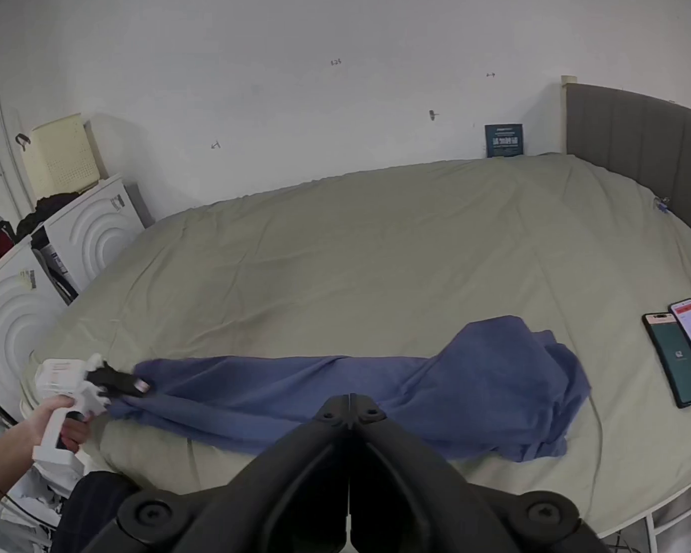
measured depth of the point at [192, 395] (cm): 35
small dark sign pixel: [502, 140]
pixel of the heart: Not in frame.
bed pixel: [387, 256]
